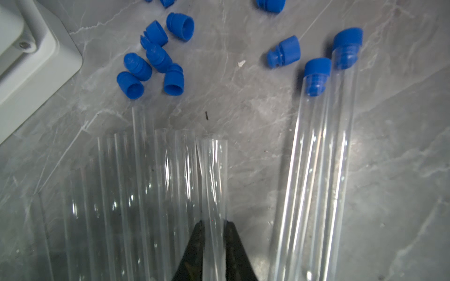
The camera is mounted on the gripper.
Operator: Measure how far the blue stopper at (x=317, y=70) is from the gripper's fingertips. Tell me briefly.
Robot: Close to 114mm.
